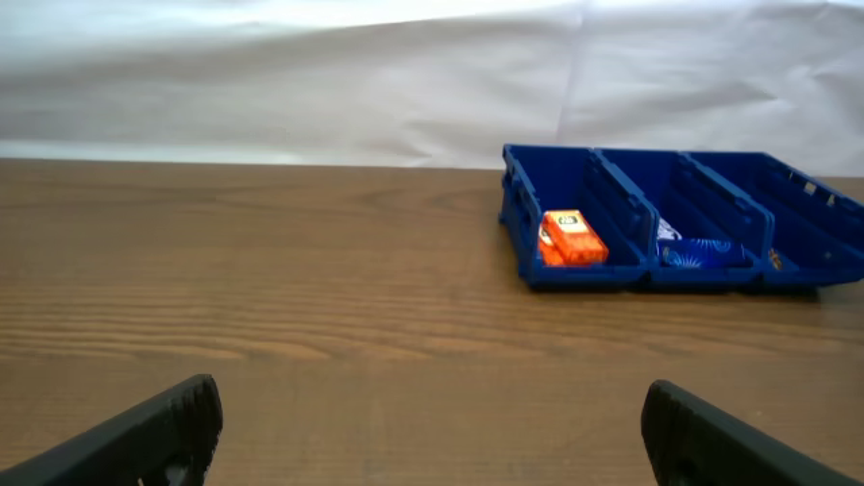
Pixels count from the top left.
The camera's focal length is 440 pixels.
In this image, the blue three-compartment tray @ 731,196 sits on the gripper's right.
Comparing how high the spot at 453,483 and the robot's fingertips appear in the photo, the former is lower.
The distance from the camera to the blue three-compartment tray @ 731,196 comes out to 39.3 cm.
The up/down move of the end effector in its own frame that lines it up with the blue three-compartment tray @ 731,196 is 6.3 cm down.
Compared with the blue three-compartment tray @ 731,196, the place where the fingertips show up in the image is lower.
